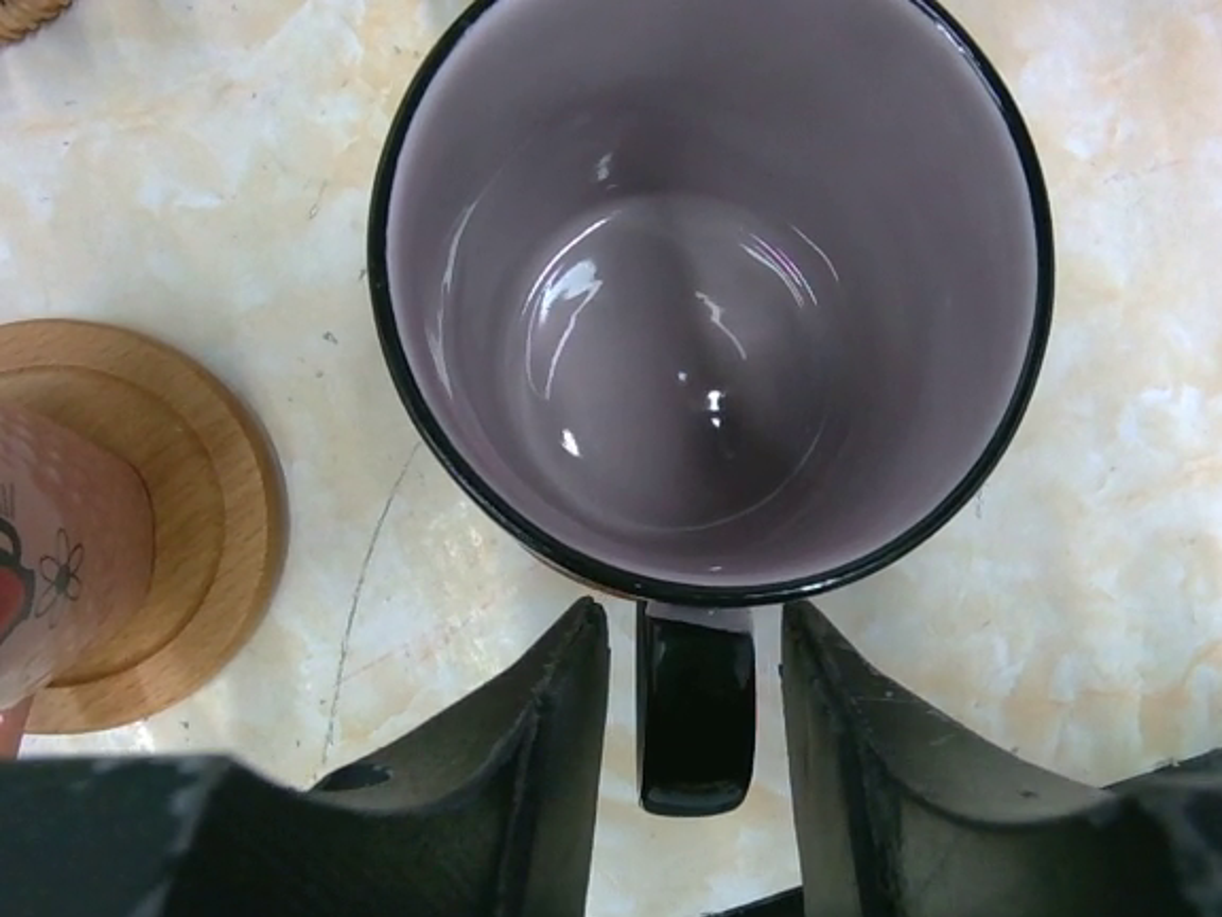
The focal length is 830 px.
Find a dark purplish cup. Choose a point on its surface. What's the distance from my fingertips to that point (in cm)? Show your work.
Where the fingertips would meet: pixel (694, 617), depth ≈ 14.9 cm
Dark purplish cup: pixel (711, 277), depth ≈ 17.0 cm
Ahead = object depth - fingertip depth = 17.0 - 14.9 = 2.1 cm
Right of the fingertips ≈ 0.4 cm
Down from the fingertips ≈ -6.7 cm
Straight-line distance = sqrt(ahead^2 + right^2 + down^2) = sqrt(2.1^2 + 0.4^2 + (-6.7)^2) = 7.0 cm
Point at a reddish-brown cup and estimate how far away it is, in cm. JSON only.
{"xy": [51, 563], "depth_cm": 12.9}
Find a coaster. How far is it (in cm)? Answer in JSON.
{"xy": [181, 510], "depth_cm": 18.0}
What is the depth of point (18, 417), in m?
0.141
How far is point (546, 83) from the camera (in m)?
0.117
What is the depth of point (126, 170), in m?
0.185
